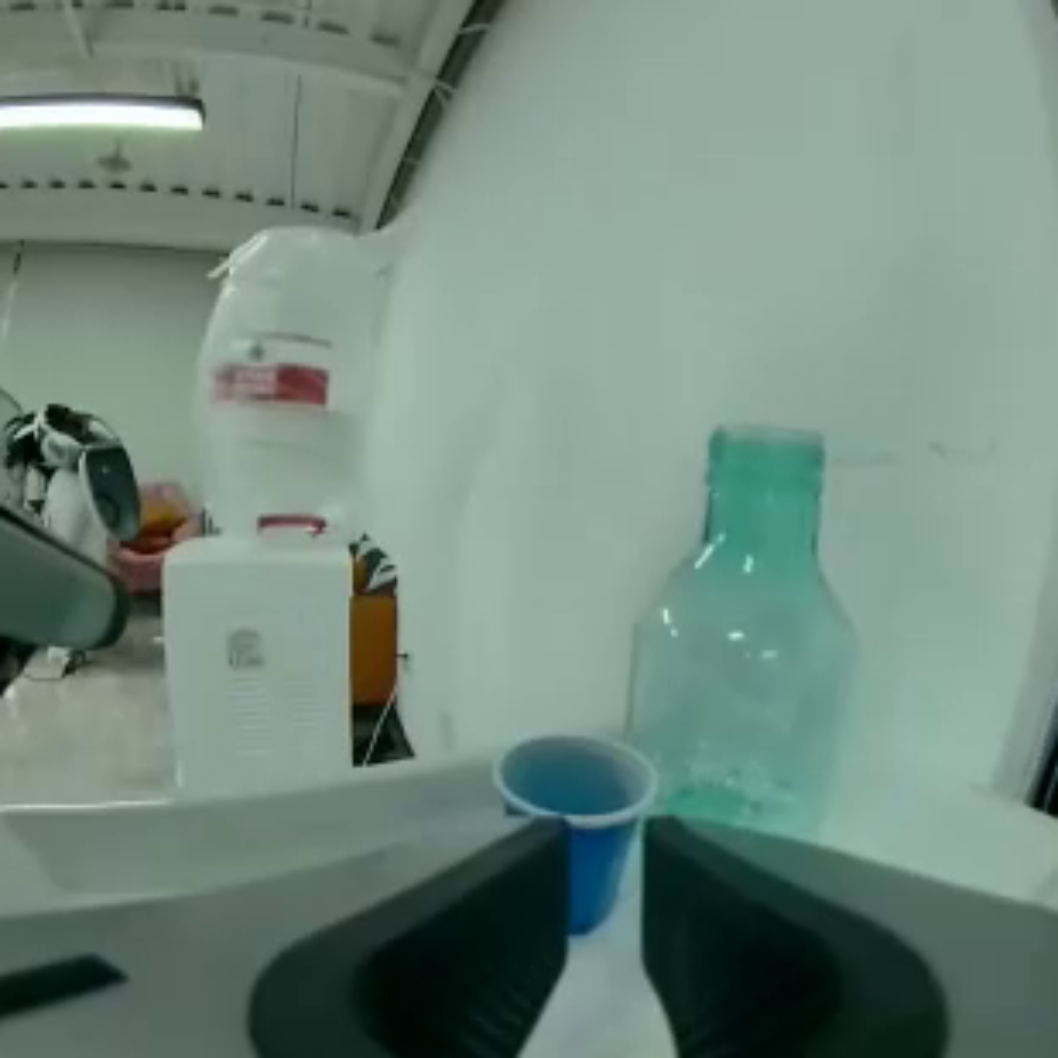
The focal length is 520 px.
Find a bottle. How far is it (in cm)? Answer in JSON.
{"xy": [741, 652], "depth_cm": 25.2}
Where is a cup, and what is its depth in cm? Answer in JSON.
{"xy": [597, 785], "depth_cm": 24.4}
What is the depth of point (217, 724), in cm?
65.9
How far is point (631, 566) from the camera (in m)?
0.574
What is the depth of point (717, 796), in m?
0.256
